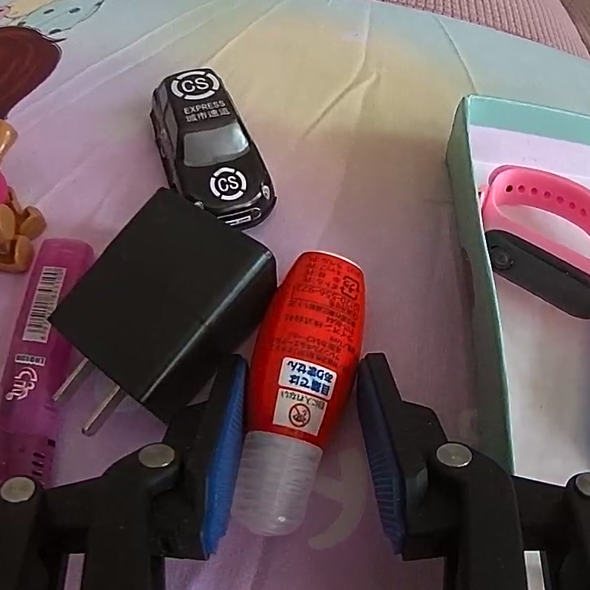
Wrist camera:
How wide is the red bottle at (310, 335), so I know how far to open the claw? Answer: roughly 1.0 in
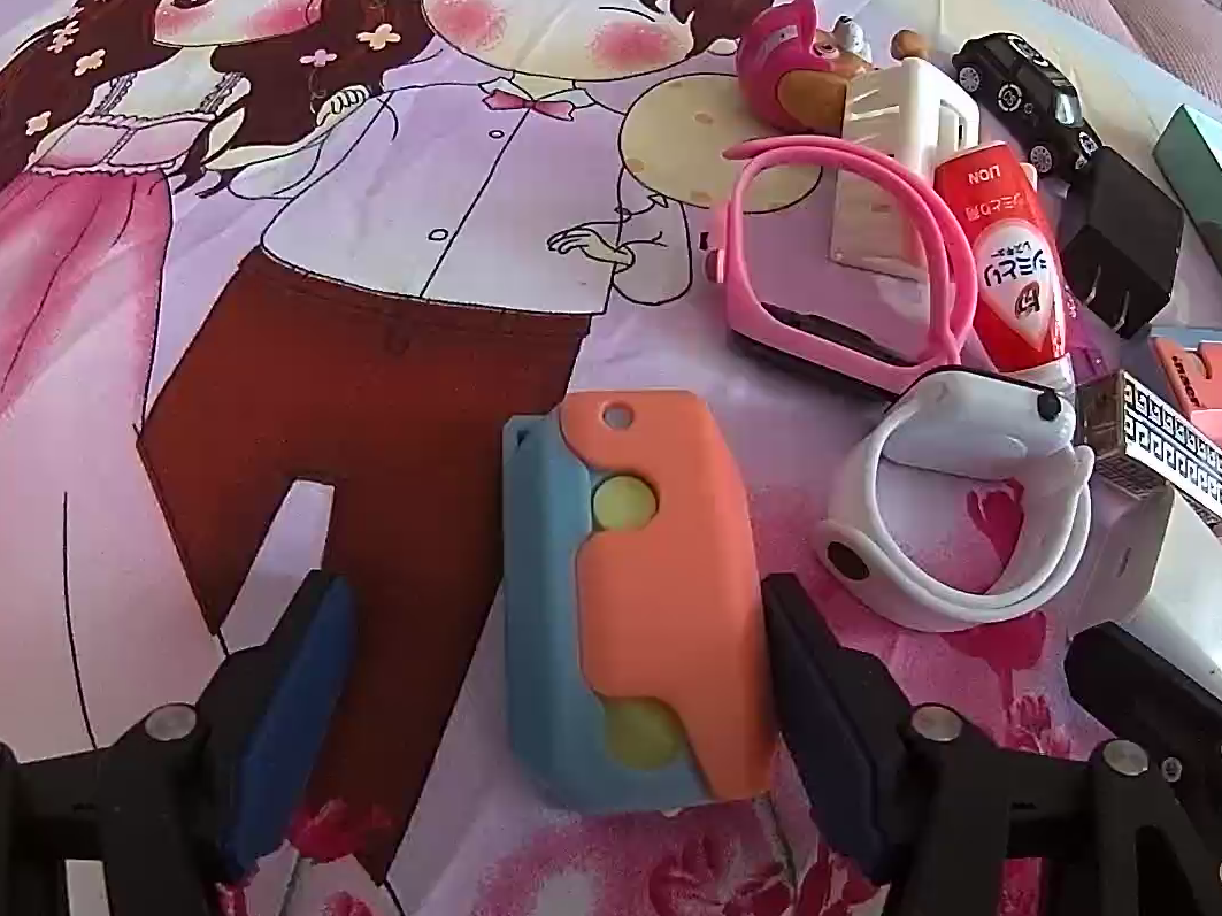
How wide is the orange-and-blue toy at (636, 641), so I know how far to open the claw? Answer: roughly 1.6 in
